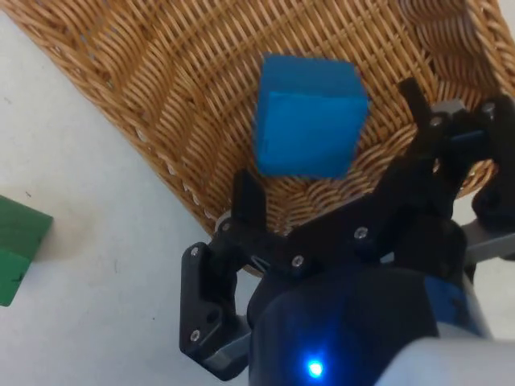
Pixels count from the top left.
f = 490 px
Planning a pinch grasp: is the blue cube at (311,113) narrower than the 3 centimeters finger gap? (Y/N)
N
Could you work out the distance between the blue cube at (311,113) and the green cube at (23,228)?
~21.6 centimeters
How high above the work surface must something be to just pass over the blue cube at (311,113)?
~7.7 centimeters
